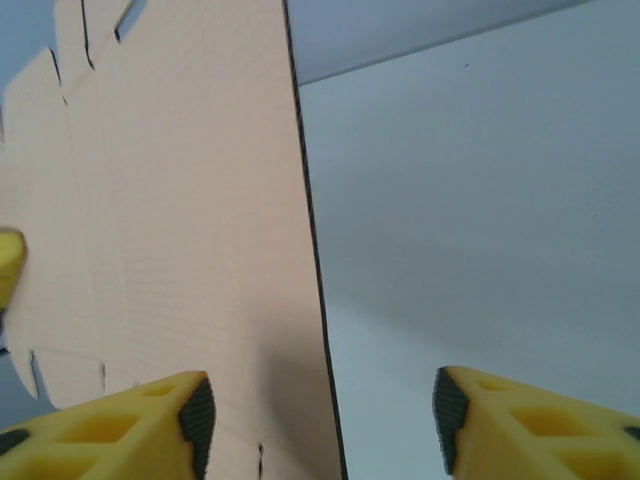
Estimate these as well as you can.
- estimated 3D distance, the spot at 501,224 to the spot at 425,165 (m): 0.13
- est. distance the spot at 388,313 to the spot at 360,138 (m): 0.28
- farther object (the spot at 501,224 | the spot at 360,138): spot at 360,138
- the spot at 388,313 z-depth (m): 0.37
